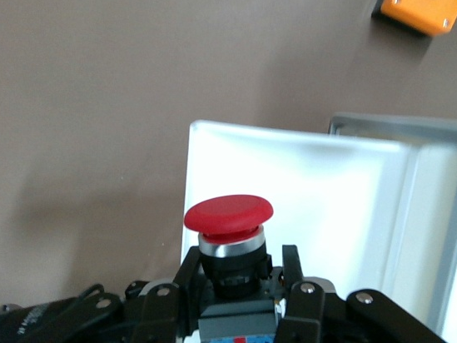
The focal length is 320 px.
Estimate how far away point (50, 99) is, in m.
0.42
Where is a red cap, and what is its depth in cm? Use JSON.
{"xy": [231, 218], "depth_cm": 13.7}
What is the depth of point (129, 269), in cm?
46.3
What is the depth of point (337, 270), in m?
0.28
